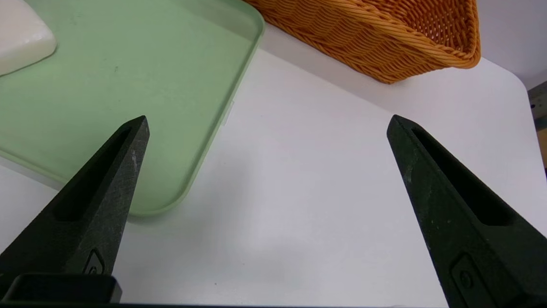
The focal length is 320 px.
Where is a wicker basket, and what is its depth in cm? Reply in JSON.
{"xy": [393, 24], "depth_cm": 29.3}
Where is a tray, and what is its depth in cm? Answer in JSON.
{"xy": [158, 36], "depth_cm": 31.8}
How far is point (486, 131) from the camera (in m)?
0.400
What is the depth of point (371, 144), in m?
0.333
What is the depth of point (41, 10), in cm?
29.3
